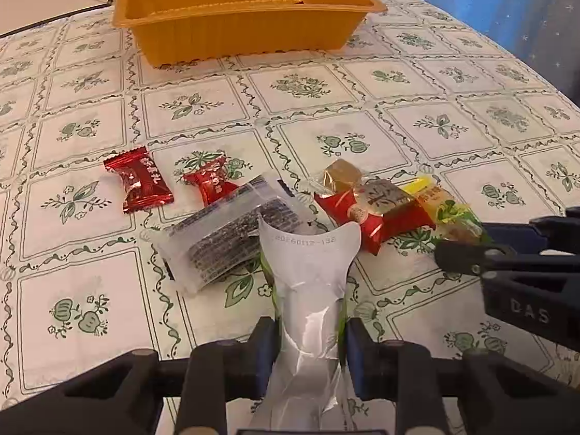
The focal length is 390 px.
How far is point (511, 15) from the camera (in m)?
0.958
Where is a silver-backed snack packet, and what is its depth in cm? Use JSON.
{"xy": [305, 289], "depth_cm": 15.0}
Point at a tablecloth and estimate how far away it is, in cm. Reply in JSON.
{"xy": [425, 96], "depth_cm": 35.9}
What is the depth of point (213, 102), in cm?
31.2
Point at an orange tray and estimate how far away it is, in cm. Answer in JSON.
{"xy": [245, 9], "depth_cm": 30.4}
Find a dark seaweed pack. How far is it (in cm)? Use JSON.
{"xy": [228, 236], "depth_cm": 20.2}
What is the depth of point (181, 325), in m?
0.189
